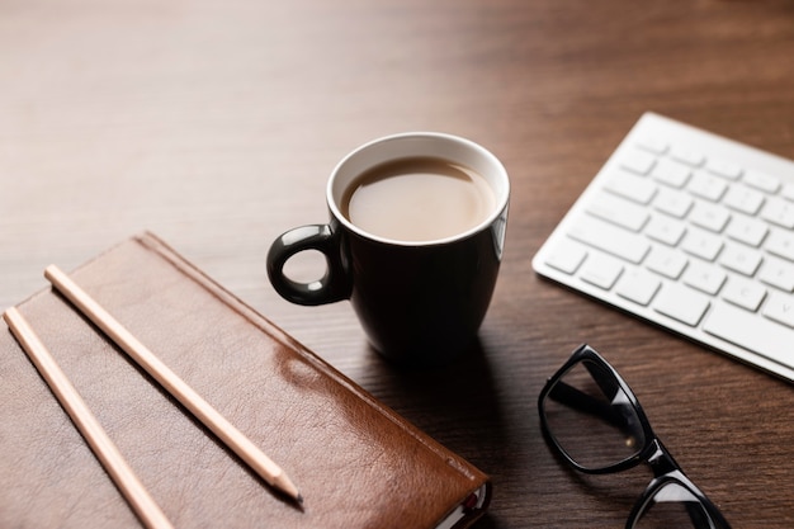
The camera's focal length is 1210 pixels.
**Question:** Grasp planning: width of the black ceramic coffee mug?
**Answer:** Approx. 0.083 m.

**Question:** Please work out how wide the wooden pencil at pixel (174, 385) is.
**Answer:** Approx. 0.007 m.

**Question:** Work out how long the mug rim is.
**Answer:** Approx. 0.079 m.

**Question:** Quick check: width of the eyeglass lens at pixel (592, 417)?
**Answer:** Approx. 0.046 m.

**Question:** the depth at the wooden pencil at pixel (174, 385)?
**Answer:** Approx. 0.496 m.

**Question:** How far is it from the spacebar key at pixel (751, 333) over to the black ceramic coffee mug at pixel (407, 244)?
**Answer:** Approx. 0.172 m.

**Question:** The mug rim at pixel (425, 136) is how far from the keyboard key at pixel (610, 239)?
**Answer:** Approx. 0.117 m.

